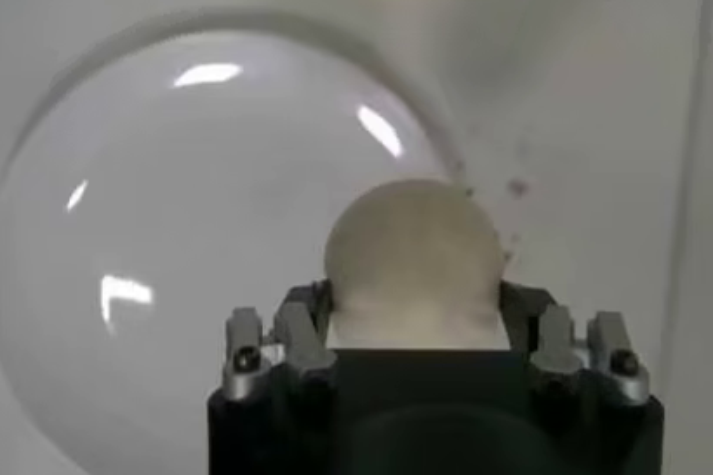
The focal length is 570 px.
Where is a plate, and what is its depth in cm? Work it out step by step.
Position in the image: (176, 239)
Edges: (31, 410), (322, 50)
Span in the image = sqrt((322 - 31)^2 + (410 - 50)^2) = 463 px
Physical span: about 29.9 cm
Distance = focal length * physical span / span in the image = 570 * 29.9 / 463 = 36.8 cm
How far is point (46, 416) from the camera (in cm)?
36.2
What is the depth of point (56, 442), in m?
0.363
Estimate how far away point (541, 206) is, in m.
0.458
